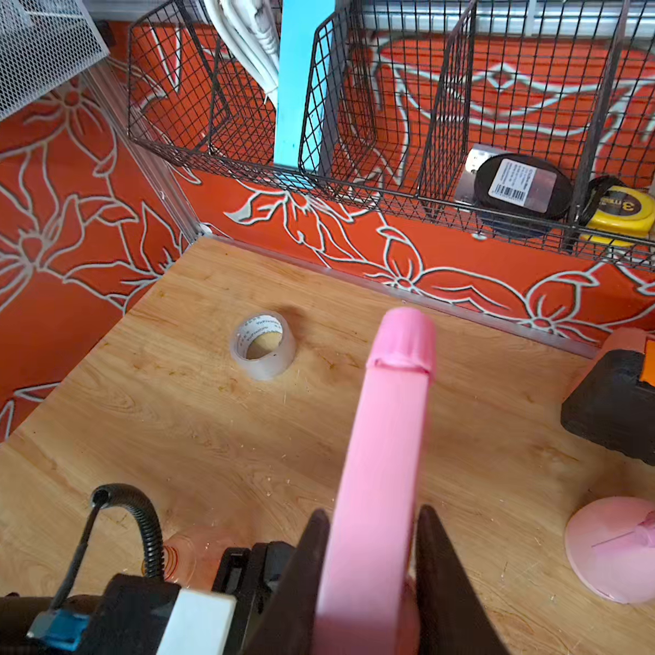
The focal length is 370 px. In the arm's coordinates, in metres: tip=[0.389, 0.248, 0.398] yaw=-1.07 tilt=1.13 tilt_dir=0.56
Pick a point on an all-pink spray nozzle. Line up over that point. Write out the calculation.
All-pink spray nozzle: pixel (388, 431)
Going straight down, the gripper lands at: (377, 528)
Error right in the picture ≈ 0.006 m
Error up in the picture ≈ 0.011 m
Picture right, in the arm's axes = (cos(yaw), sin(yaw)) = (cos(-1.07), sin(-1.07)) = (0.480, -0.877)
Picture up, in the arm's axes = (-sin(yaw), cos(yaw)) = (0.877, 0.480)
Move = error right × picture right + error up × picture up = 0.006 × (0.480, -0.877) + 0.011 × (0.877, 0.480) = (0.013, 0.000) m
Target = tip + move = (0.389, 0.248) + (0.013, 0.000) = (0.402, 0.248) m
Distance to move = √(0.013² + 0.000²) = 0.013 m
Lined up to begin with (within 0.02 m)? 0.013 < 0.02, so yes
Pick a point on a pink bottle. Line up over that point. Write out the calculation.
Pink bottle: pixel (617, 557)
Going straight down, the gripper lands at: (377, 528)
Error right in the picture ≈ 0.165 m
Error up in the picture ≈ 0.025 m, after correcting for the viewing angle (in raw pixels, the point is below the landing spot)
Picture right, in the arm's axes = (cos(yaw), sin(yaw)) = (cos(-1.07), sin(-1.07)) = (0.480, -0.877)
Picture up, in the arm's axes = (-sin(yaw), cos(yaw)) = (0.877, 0.480)
Move = error right × picture right + error up × picture up = 0.165 × (0.480, -0.877) + 0.025 × (0.877, 0.480) = (0.101, -0.133) m
Target = tip + move = (0.389, 0.248) + (0.101, -0.133) = (0.490, 0.115) m
Distance to move = √(0.101² + (-0.133)²) = 0.167 m
Lined up to begin with (within 0.02 m)? 0.167 ≥ 0.02, so no
